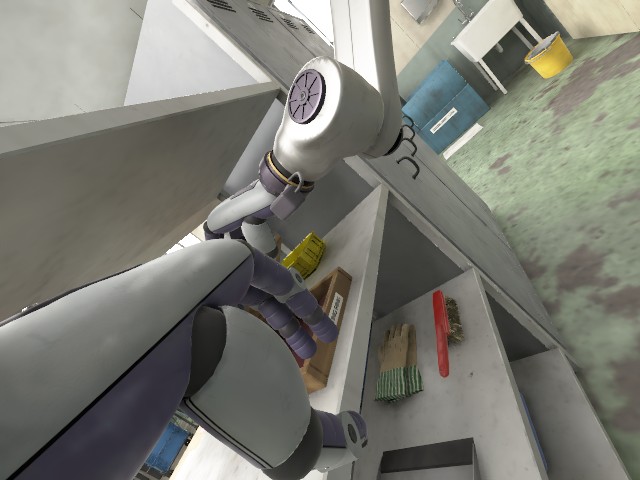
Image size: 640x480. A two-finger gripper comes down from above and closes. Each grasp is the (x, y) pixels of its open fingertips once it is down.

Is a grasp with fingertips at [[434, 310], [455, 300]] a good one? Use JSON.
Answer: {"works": false, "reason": "off_balance"}

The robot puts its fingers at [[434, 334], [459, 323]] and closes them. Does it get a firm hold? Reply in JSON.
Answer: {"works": true}

